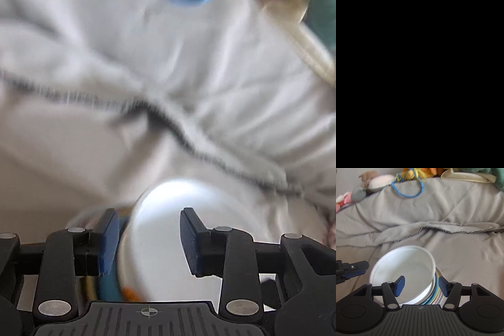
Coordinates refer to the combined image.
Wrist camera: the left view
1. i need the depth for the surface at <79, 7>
44.5 cm
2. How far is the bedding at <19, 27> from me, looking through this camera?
39.2 cm
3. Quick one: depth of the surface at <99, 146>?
40.9 cm
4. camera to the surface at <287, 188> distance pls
68.9 cm
